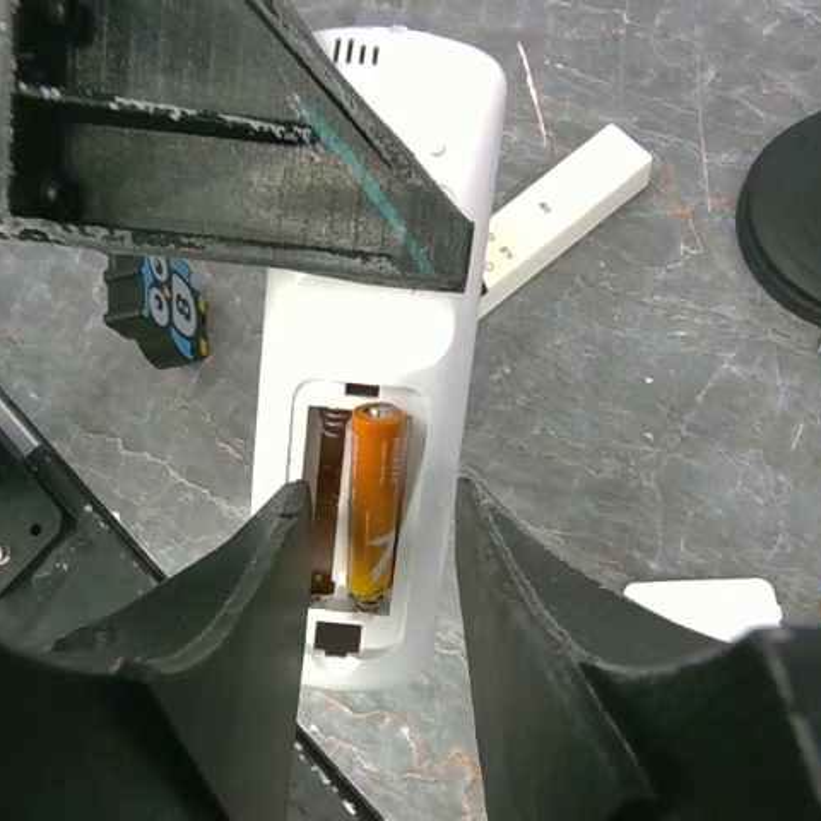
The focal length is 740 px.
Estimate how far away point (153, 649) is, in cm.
6.9
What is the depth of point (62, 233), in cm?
12.4
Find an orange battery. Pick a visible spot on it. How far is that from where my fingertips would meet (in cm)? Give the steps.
Where the fingertips would meet: pixel (382, 498), depth ≈ 14.9 cm
Orange battery: pixel (375, 428), depth ≈ 14.6 cm
Ahead = object depth - fingertip depth = 14.6 - 14.9 = -0.3 cm
Right of the fingertips ≈ -0.1 cm
Down from the fingertips ≈ -1.4 cm
Total distance = √(ahead² + right² + down²) = √((-0.3)² + (-0.1)² + (-1.4)²) = 1.4 cm
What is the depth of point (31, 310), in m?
0.417
